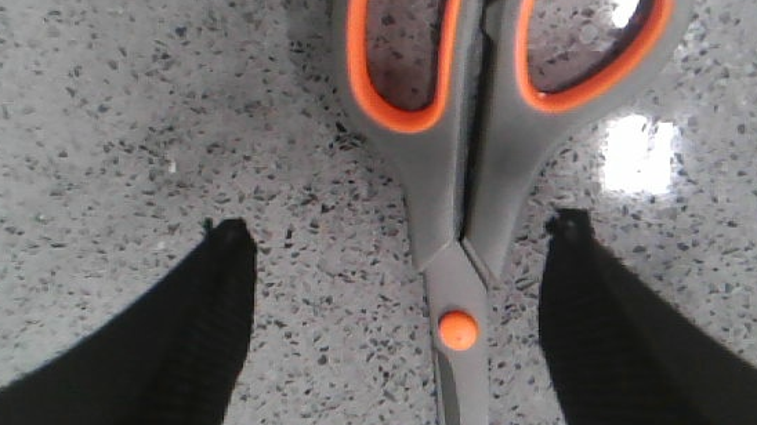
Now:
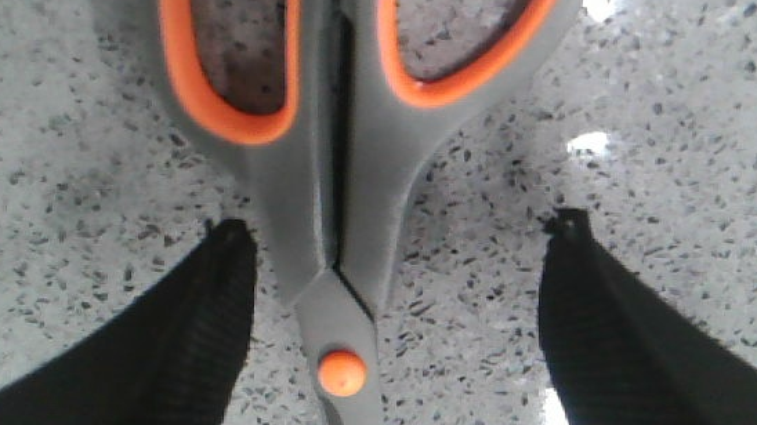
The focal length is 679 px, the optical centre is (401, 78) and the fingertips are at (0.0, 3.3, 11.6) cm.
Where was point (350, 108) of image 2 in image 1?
[486, 109]
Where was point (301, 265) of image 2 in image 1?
[433, 236]
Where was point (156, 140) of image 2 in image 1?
[325, 126]
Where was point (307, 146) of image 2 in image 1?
[449, 137]
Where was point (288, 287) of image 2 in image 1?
[418, 255]
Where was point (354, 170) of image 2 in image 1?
[484, 160]
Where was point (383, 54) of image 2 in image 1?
[517, 67]
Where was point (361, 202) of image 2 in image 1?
[486, 188]
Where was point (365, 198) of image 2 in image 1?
[490, 185]
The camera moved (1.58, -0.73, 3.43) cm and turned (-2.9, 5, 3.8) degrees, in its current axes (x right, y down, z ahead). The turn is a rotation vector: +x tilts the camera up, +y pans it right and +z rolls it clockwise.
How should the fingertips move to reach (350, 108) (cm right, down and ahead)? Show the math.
Match in image 1: (486, 109)
Lens distortion: small
With the camera's turn undone = (486, 109) rotated by (2.9, -5, -3.8) degrees = (427, 71)
Disparity in x = 427 − 350 = 77 px
Pixels from centre = 427 − 401 = 26 px
Depth = (focal length × move right − pixels from centre × move ahead) / disparity = (679 × 1.58 − 26 × 3.43) / 77 = (1072.82 − 89.18) / 77 = 983.64 / 77 = 12.8 cm
Right of the camera = (x − centre x) × depth / focal length = (350 − 401) × 12.8 / 679 = -1.0 cm
Down from the camera = (y − centre y) × depth / focal length = (108 − 78) × 12.8 / 679 = 0.6 cm
From the fingertips = (right, down, depth) − fingertips = (-1.0, 0.6, 12.8) − (0.0, 3.3, 11.6) = (-1.0, -2.7, 1.2) cm
Is that point where the fingertips would close? no
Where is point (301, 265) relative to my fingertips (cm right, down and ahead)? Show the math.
Match in image 1: (433, 236)
Lens distortion: small
With the camera's turn undone = (433, 236) rotated by (2.9, -5, -3.8) degrees = (383, 200)
Disparity in x = 383 − 301 = 82 px
Pixels from centre = 383 − 401 = -18 px
Depth = (focal length × move right − pixels from centre × move ahead) / disparity = (679 × 1.58 − (-18) × 3.43) / 82 = (1072.82 − (-61.74)) / 82 = 1134.56 / 82 = 13.8 cm
Right of the camera = (x − centre x) × depth / focal length = (301 − 401) × 13.8 / 679 = -2.0 cm
Down from the camera = (y − centre y) × depth / focal length = (265 − 78) × 13.8 / 679 = 3.8 cm
From the fingertips = (right, down, depth) − fingertips = (-2.0, 3.8, 13.8) − (0.0, 3.3, 11.6) = (-2.0, 0.5, 2.2) cm
Is that point where the fingertips would close? no
